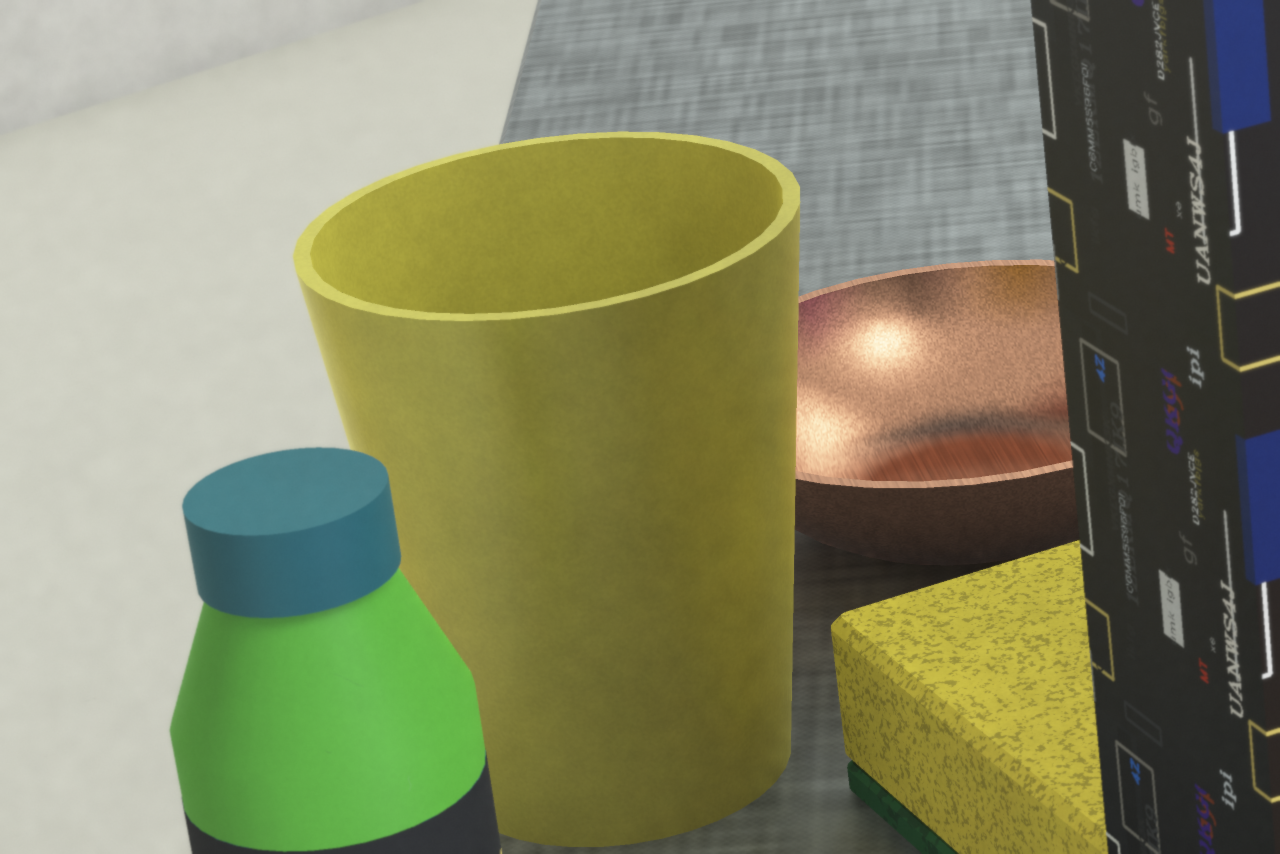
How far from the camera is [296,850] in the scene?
60.5cm

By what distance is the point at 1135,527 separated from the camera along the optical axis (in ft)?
1.944

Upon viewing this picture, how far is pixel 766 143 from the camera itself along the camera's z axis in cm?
106.1

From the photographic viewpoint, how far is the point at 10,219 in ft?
12.058

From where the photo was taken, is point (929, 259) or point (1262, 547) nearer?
point (1262, 547)

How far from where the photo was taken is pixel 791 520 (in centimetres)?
73.7

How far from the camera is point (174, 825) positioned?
102.43 inches

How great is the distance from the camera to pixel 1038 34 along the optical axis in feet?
1.902

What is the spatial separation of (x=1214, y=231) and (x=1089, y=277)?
0.041 m

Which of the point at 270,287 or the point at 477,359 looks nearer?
the point at 477,359

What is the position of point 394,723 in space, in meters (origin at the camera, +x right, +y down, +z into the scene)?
(-0.035, 0.042, 0.603)

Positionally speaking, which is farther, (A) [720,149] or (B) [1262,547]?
(A) [720,149]

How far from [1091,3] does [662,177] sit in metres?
0.203

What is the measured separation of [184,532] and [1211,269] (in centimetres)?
249.4

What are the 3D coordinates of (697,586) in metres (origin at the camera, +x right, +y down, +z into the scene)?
(0.010, 0.027, 0.716)

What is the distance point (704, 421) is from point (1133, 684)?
119 mm

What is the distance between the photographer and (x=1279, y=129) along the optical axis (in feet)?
1.772
